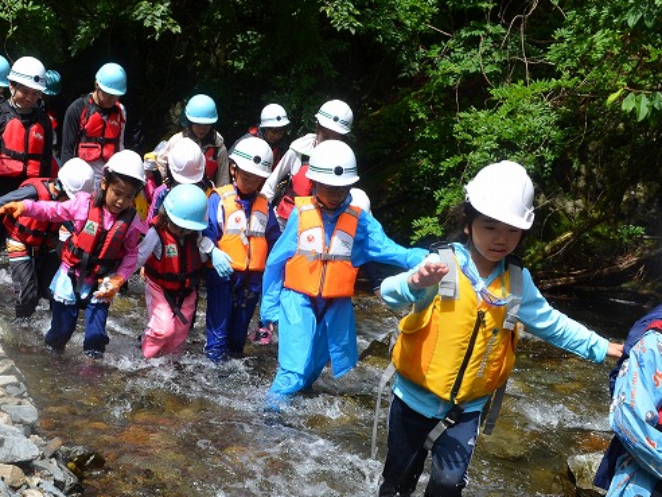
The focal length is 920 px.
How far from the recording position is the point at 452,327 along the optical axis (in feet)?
14.0

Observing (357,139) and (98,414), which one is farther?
(357,139)

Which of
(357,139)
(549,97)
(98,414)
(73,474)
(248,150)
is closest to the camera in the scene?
(73,474)

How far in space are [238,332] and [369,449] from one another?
1.92 metres

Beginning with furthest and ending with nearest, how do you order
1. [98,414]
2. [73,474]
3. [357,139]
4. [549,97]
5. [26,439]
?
[357,139], [549,97], [98,414], [73,474], [26,439]

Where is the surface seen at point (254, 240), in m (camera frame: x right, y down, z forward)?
(-0.63, -0.07, 7.52)

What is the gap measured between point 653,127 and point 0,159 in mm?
6776

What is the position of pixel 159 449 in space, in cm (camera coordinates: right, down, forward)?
(-107, 125, 561)

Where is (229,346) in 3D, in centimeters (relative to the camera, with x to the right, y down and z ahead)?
(-86, 83, 768)

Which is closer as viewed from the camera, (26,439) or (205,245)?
(26,439)

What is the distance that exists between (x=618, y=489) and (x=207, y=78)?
988 cm

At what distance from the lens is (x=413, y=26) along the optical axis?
11392 millimetres

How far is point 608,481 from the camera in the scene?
4.12 m

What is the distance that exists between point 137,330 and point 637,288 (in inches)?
241

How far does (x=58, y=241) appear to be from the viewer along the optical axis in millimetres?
7364

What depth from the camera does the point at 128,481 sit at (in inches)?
201

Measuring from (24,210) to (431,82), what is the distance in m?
6.01

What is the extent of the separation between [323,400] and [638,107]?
3.76 metres

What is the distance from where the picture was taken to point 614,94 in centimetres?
866

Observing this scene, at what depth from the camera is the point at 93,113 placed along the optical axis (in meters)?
8.42

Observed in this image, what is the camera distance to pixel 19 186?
25.9ft

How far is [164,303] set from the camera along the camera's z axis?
6.91 meters

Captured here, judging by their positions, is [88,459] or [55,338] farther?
[55,338]
